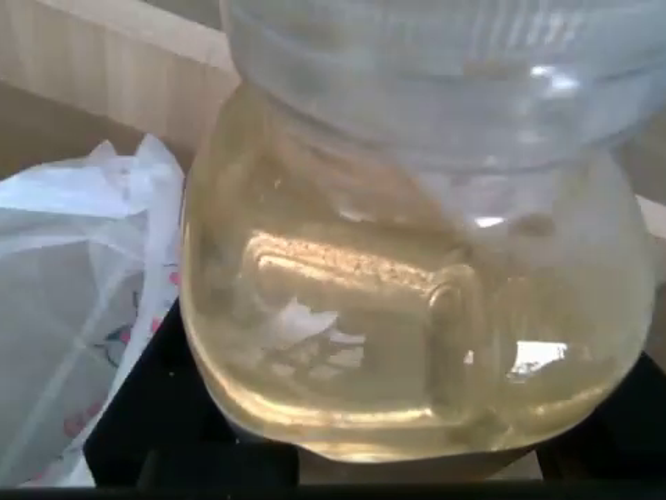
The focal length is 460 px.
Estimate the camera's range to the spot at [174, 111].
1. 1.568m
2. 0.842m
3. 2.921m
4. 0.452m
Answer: 4
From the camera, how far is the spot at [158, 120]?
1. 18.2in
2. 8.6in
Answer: 1
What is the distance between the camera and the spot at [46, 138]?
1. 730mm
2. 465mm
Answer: 2
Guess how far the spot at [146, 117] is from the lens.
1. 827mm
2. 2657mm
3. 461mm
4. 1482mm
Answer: 3
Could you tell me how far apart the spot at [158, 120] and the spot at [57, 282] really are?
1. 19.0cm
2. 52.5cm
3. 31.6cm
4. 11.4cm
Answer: 1
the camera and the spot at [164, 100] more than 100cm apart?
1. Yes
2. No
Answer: 2
